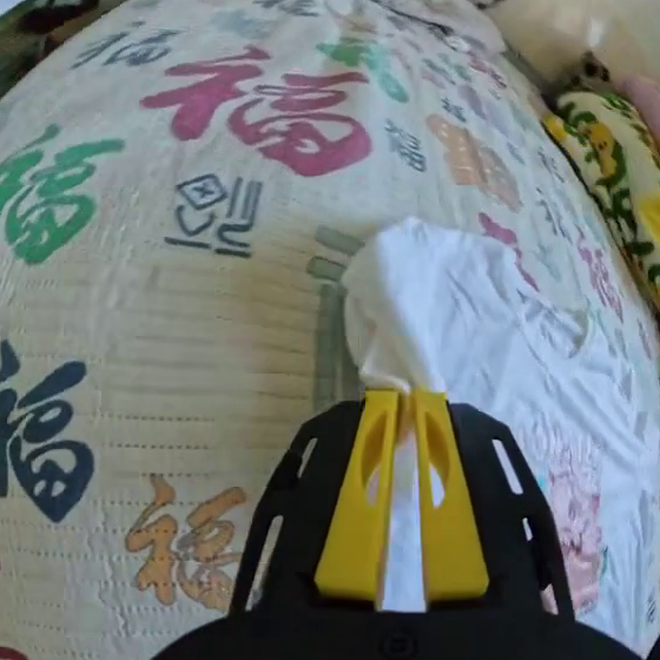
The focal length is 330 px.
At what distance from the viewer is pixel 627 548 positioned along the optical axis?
0.264m

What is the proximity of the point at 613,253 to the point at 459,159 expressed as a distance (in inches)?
26.33

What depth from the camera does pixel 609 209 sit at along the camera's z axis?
76.4 centimetres

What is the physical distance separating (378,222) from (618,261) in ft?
2.860

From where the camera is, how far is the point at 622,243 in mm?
774

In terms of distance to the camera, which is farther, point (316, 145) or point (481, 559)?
point (316, 145)

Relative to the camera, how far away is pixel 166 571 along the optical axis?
122mm

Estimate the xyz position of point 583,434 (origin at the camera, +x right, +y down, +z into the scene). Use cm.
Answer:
(29.0, 11.3, 29.1)

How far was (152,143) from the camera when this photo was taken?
0.673 ft

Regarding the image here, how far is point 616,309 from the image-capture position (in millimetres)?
507

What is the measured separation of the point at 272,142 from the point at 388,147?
4.98 inches

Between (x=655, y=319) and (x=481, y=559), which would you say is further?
(x=655, y=319)

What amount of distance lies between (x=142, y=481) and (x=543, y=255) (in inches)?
19.43

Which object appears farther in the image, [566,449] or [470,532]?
[566,449]

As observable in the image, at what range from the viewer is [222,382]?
0.549 ft

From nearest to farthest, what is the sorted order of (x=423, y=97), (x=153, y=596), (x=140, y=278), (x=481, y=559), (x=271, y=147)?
(x=481, y=559), (x=153, y=596), (x=140, y=278), (x=271, y=147), (x=423, y=97)

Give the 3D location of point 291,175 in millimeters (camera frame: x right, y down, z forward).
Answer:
(-32, -113, 235)

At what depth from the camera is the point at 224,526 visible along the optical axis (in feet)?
0.457

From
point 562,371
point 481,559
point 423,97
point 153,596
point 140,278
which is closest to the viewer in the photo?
point 481,559

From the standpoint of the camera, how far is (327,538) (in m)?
0.065

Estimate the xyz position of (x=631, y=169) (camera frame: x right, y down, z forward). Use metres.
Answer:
(0.874, -0.560, 0.684)

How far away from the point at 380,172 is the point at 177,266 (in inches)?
7.68

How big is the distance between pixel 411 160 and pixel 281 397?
11.16 inches
